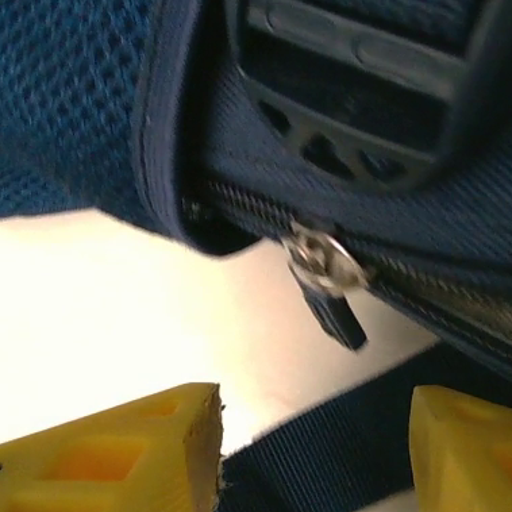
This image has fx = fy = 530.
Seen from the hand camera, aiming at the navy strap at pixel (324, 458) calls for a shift down.
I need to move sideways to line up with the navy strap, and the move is 0.2 cm right.
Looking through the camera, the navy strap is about 11.8 cm away.
